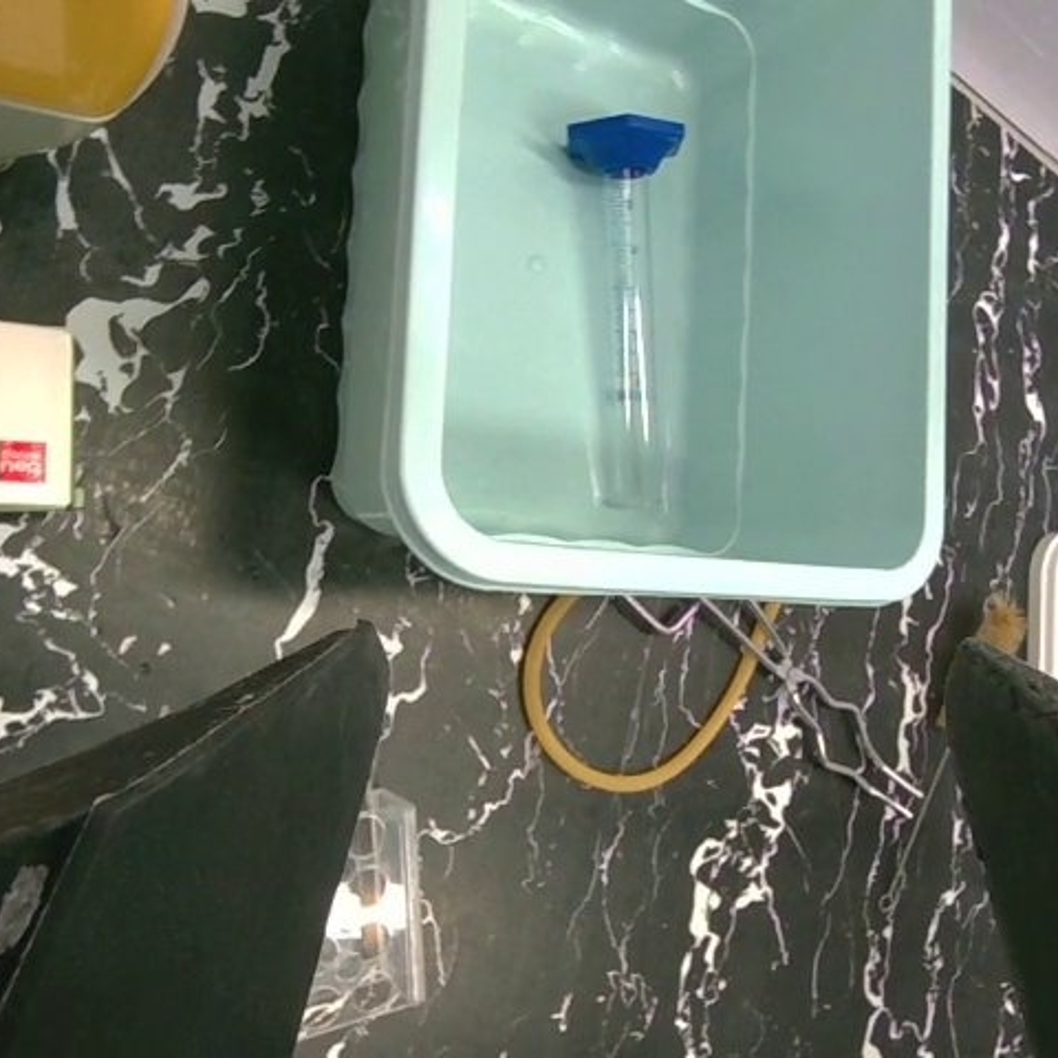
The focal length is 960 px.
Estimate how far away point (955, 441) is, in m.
0.601
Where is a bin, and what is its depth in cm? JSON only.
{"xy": [836, 331], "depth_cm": 39.2}
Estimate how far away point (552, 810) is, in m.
0.425
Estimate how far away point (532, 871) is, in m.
0.418
